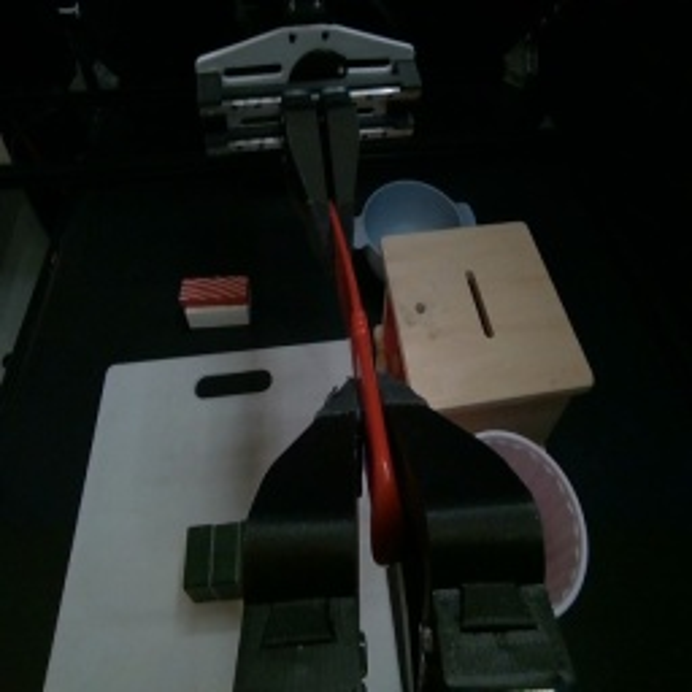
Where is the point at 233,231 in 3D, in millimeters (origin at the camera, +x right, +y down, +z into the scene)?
(-145, -109, 532)

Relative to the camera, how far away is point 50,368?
1.414 feet

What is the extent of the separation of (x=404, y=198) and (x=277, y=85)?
29.8 cm

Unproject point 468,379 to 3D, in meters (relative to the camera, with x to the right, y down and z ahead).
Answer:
(0.088, 0.018, 0.310)

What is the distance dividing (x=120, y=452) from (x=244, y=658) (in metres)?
0.38

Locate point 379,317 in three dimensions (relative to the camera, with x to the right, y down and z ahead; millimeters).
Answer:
(35, -24, 474)

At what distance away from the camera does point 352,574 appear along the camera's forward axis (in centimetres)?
7.1

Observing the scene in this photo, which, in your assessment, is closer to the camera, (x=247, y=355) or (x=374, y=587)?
(x=374, y=587)

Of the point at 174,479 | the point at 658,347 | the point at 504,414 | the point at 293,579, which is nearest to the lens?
the point at 293,579

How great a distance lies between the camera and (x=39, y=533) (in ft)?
1.17

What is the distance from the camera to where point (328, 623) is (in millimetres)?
69

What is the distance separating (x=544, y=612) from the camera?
0.07 m

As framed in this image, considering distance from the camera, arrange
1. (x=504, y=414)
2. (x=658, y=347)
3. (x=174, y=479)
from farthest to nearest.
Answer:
(x=658, y=347)
(x=174, y=479)
(x=504, y=414)

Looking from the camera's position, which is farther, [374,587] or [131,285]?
[131,285]

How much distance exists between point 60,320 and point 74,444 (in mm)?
125

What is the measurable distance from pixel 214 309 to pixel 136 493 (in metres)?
0.15

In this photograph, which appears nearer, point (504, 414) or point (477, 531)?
point (477, 531)

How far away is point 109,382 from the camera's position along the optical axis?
426mm

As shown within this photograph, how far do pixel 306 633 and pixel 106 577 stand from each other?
353mm

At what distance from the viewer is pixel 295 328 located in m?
0.47

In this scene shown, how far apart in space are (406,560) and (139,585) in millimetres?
325

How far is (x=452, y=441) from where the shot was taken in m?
0.09

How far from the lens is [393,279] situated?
35.0 centimetres
